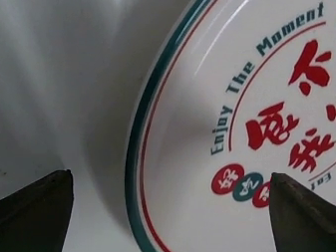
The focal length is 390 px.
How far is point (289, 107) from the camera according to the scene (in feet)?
0.61

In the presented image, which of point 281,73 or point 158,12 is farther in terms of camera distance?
point 281,73

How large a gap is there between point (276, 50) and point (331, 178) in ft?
0.35

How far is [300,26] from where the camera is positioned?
0.539 feet

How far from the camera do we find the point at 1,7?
4.60 inches

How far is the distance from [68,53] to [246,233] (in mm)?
145

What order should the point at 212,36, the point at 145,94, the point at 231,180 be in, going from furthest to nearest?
1. the point at 231,180
2. the point at 212,36
3. the point at 145,94

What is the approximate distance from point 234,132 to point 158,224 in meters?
0.05

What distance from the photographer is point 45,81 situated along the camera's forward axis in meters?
0.13

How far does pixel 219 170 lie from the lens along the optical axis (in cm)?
18.8

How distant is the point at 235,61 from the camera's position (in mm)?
160

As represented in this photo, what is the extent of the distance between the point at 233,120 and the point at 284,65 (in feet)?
0.11

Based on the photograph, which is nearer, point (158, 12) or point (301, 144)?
point (158, 12)

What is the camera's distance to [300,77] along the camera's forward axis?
0.587 feet

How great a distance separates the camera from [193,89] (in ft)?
0.52

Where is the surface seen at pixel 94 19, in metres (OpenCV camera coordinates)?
(-0.024, -0.035, 0.129)

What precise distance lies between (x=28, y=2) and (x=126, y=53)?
36 mm

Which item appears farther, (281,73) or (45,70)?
(281,73)

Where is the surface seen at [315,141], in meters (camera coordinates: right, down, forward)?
(0.079, 0.008, 0.207)

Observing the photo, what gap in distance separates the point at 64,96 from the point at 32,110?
0.01 metres

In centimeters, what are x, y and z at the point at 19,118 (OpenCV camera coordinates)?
(-5.1, -0.3, 13.6)

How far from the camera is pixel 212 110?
6.60 inches

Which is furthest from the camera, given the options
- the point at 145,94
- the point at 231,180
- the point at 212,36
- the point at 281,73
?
the point at 231,180
